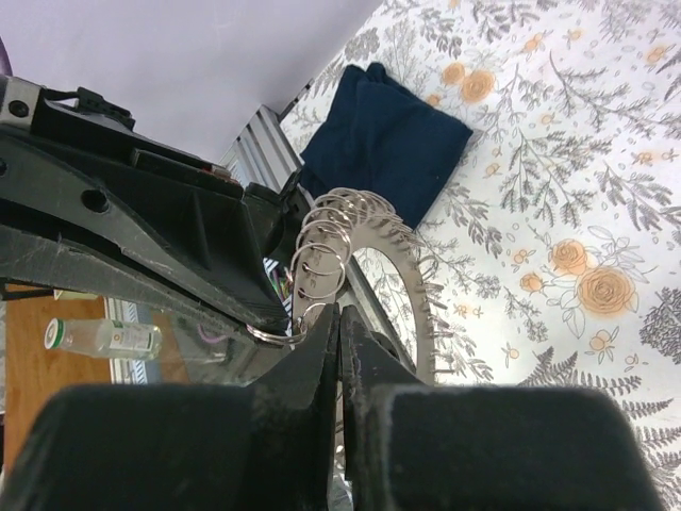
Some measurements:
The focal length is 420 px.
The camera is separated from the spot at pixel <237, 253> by 0.180 meters.
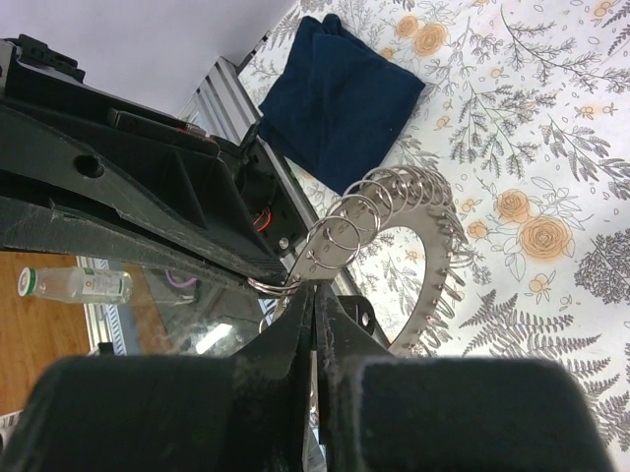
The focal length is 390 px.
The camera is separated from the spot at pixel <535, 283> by 0.338 meters.
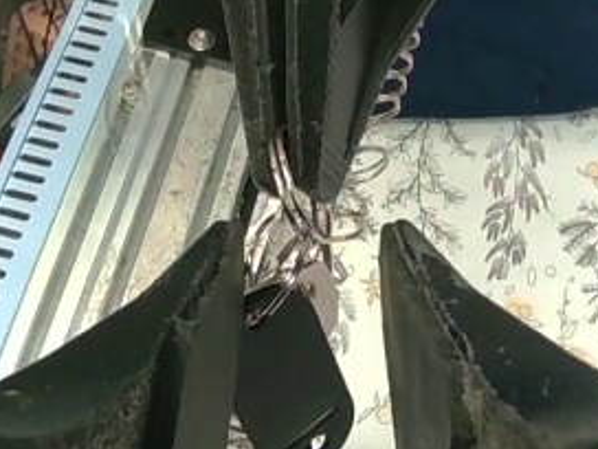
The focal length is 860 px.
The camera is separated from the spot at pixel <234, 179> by 0.476 meters.
